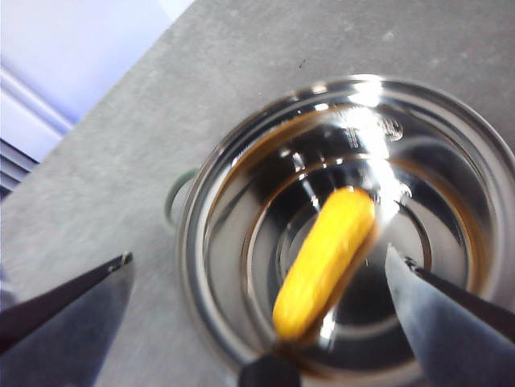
The arm's lateral step to align the jaws with the corn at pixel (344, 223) is 6.4 cm right.
Measured along the approach axis, the fingertips are short of the corn by 14.6 cm.
